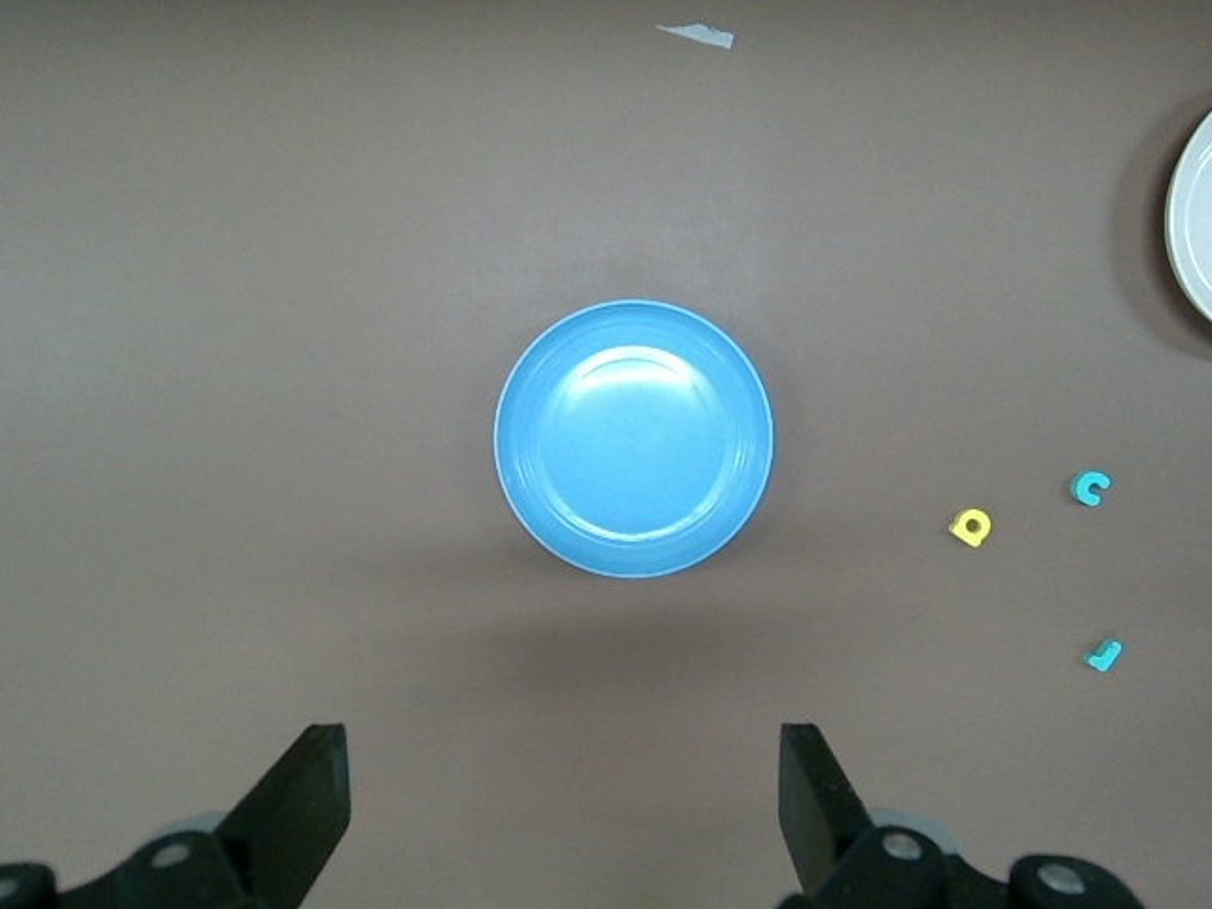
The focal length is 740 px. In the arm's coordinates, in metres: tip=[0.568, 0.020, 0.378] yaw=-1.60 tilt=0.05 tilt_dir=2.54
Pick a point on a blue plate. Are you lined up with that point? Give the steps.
Blue plate: pixel (635, 466)
Going straight down, the gripper lands at: (611, 481)
Offset right in the image ≈ 0.018 m
Offset up in the image ≈ 0.011 m
Image right, in the arm's axes = (cos(yaw), sin(yaw)) = (cos(-1.60), sin(-1.60)) = (-0.029, -1.000)
Image up, in the arm's axes = (-sin(yaw), cos(yaw)) = (1.000, -0.029)
Move = offset right × image right + offset up × image up = 0.018 × (-0.029, -1.000) + 0.011 × (1.000, -0.029) = (0.010, -0.018) m
Target = tip + move = (0.568, 0.020) + (0.010, -0.018) = (0.578, 0.002) m
Distance to move = √(0.010² + (-0.018)²) = 0.021 m
Lined up (within 0.02 m)? 0.021 ≥ 0.02, so no
